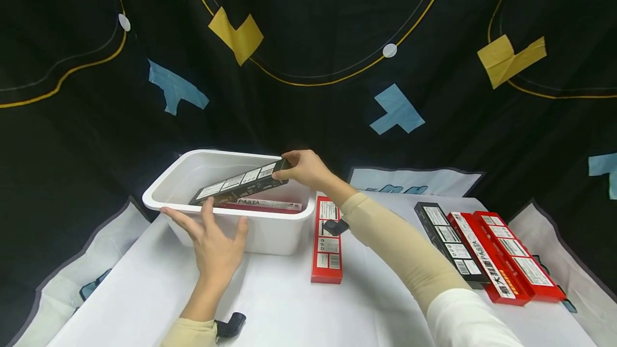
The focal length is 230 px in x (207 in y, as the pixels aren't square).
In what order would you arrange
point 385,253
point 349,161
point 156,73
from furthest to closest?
point 349,161, point 156,73, point 385,253

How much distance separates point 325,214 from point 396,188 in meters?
0.298

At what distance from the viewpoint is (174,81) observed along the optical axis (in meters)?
0.547

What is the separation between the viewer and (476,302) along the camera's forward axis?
28.3cm

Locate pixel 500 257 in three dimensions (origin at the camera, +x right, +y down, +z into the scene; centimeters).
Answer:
(46.3, 23.4, 58.4)

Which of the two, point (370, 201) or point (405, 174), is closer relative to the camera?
point (370, 201)

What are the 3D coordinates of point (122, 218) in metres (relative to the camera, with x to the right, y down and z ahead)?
(-0.423, 0.113, 0.515)

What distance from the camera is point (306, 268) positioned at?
54.7cm

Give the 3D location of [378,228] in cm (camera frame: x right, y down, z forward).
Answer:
(10.3, 10.1, 37.9)

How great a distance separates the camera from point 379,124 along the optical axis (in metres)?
0.599

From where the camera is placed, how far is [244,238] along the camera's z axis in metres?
0.423

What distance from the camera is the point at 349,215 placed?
41.4cm

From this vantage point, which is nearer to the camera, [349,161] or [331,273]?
[331,273]

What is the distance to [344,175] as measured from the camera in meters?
0.748

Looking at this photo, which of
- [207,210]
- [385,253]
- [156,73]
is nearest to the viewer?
[385,253]

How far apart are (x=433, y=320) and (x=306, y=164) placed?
0.331 meters

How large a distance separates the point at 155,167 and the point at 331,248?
0.474m

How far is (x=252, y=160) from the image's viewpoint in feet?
1.922

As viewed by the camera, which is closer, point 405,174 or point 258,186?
point 258,186

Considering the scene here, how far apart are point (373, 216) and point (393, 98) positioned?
32.6cm

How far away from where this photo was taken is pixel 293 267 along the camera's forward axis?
0.545m

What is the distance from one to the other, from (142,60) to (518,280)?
3.137ft

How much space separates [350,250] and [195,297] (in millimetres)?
373
